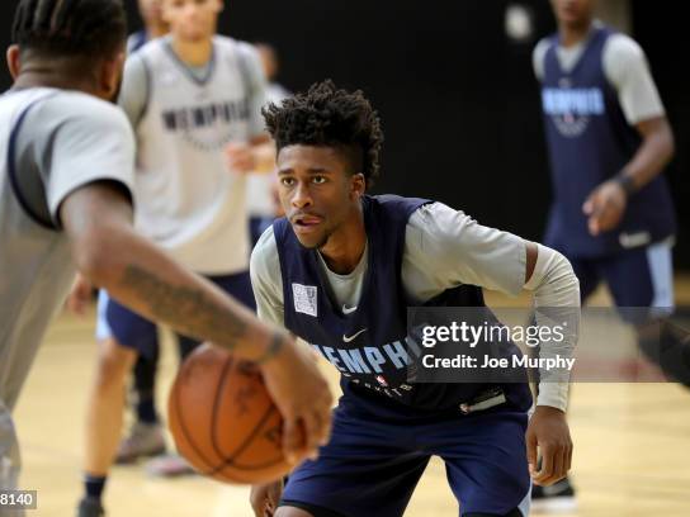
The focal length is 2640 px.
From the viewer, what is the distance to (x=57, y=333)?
75.6ft

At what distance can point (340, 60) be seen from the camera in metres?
26.6

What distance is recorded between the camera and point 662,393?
16099 millimetres

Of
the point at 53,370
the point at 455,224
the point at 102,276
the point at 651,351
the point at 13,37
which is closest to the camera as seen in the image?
the point at 102,276

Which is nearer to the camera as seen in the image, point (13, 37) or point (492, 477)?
point (13, 37)

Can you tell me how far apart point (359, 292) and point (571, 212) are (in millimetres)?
4880

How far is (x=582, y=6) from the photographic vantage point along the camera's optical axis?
453 inches

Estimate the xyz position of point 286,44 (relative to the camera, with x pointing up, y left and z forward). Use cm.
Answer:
(213, 59, 2634)

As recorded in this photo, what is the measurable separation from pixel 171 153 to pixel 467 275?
4.95 m

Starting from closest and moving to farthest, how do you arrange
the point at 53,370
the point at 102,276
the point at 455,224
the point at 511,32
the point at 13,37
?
the point at 102,276 < the point at 13,37 < the point at 455,224 < the point at 53,370 < the point at 511,32

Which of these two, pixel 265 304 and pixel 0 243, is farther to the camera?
pixel 265 304

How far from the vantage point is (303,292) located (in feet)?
22.7

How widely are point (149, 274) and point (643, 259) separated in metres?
7.11

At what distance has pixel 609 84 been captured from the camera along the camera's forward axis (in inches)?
447

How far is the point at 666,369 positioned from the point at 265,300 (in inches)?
150

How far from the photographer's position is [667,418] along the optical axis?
14325 millimetres

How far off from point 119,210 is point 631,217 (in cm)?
711

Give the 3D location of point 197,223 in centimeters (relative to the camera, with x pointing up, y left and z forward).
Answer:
(15, 65, 1165)

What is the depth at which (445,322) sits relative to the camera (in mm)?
6946

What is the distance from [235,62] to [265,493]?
505 cm

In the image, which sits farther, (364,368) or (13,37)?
(364,368)

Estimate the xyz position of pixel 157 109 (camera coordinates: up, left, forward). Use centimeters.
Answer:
(64, 80, 1136)

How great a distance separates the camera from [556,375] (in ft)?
21.8
